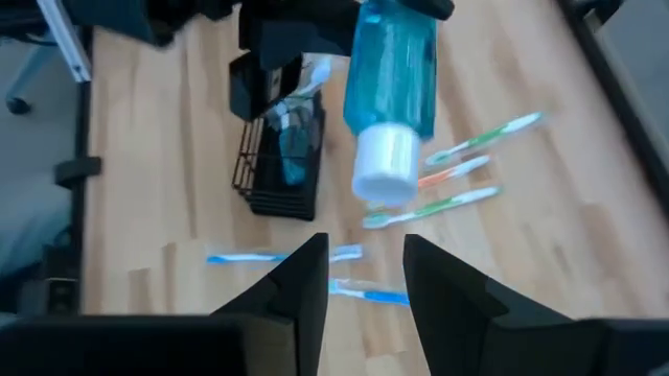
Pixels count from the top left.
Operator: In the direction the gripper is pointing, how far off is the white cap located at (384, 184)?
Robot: Counting only the direction the gripper points, the white cap located at (384, 184) is ahead of the jaw tips by 7 millimetres.
